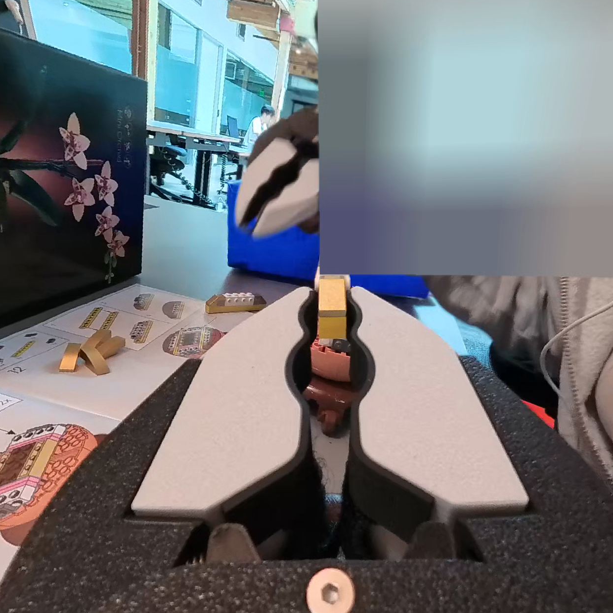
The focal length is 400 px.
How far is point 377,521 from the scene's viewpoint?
0.074 m

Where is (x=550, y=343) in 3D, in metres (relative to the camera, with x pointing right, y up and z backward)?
(0.212, -0.033, -0.331)

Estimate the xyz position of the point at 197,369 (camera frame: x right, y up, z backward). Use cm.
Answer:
(-2.5, -1.5, -9.4)

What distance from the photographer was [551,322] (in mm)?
342

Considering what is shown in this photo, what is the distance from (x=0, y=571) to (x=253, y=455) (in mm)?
142

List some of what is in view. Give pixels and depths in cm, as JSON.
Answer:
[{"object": "box", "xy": [0, 178], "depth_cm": 27.5}]

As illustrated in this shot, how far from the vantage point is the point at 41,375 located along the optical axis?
25.6 cm

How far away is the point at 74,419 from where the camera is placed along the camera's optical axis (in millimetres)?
217

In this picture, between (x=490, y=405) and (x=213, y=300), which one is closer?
(x=490, y=405)

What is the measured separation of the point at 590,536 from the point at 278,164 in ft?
0.992

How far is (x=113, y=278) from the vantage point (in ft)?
1.337

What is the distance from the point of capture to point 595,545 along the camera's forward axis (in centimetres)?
5.4

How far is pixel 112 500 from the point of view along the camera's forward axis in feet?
0.218

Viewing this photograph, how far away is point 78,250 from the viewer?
35.3 cm

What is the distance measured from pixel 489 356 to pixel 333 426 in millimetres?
293

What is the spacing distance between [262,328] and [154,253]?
0.476 metres
